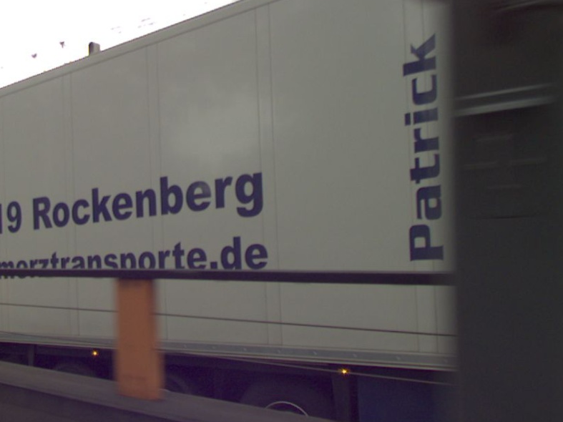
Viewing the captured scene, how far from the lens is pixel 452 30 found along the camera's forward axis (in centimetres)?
231

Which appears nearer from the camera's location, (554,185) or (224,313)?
(554,185)

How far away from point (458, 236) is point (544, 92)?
0.46 meters

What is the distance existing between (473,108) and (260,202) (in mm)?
3415

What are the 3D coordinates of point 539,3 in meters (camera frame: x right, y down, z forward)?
(0.68, -0.54, 2.17)

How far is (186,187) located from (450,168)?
4068 mm

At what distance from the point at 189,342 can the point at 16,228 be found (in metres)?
2.70

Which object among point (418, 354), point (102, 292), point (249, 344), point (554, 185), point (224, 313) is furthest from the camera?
point (249, 344)

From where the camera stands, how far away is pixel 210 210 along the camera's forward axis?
6.01m

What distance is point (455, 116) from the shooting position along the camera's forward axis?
2384 millimetres

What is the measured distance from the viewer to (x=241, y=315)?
3.67 meters

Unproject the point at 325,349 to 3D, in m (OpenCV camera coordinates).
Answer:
(0.30, 1.00, 5.42)

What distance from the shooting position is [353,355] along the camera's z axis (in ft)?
17.3

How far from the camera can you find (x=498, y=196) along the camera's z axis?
221cm

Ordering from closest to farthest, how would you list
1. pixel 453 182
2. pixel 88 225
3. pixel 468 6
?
1. pixel 453 182
2. pixel 468 6
3. pixel 88 225

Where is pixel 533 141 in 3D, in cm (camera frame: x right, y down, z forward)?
(67, -18, 219)

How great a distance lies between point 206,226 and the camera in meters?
6.01

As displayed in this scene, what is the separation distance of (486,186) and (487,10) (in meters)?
0.49

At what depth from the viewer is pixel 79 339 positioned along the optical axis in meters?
6.83

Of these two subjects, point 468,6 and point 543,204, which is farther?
point 468,6

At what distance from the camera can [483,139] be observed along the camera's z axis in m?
2.57

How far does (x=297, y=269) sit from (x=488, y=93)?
1512 millimetres
